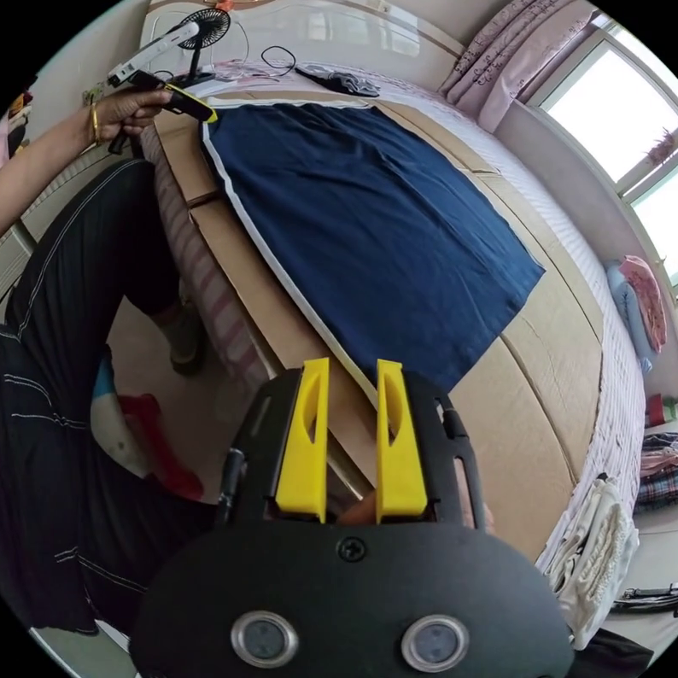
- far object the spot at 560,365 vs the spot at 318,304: The spot at 560,365
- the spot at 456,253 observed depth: 0.397 meters
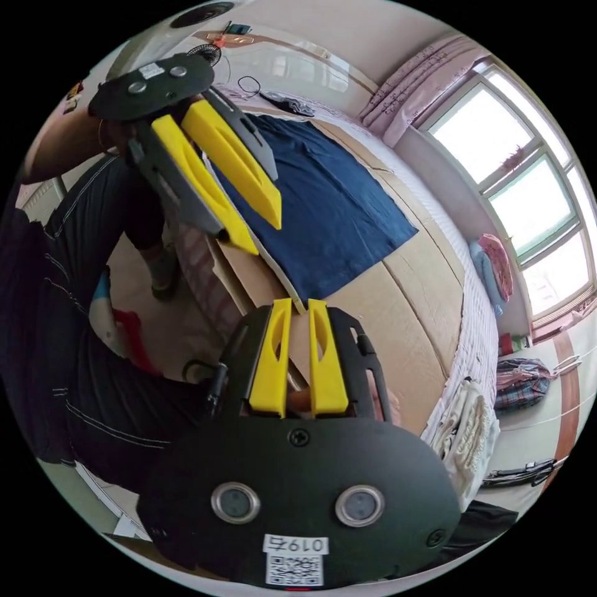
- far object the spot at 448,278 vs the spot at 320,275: The spot at 448,278
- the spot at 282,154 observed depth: 0.399 meters
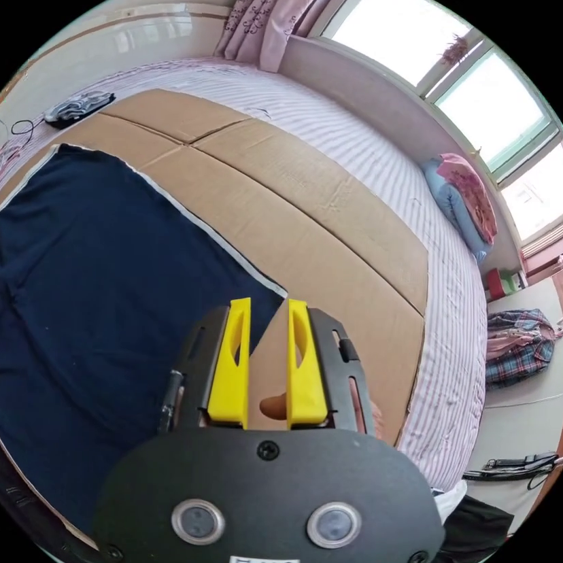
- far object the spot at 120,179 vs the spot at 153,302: The spot at 120,179
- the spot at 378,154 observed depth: 0.927 meters
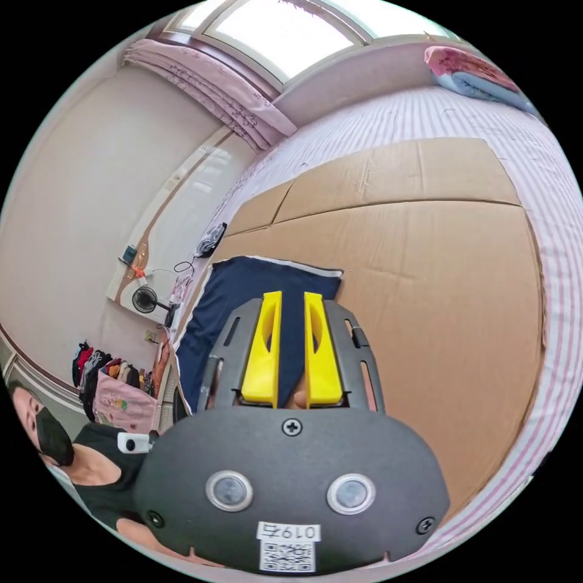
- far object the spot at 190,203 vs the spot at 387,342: The spot at 190,203
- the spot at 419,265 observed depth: 0.240 meters
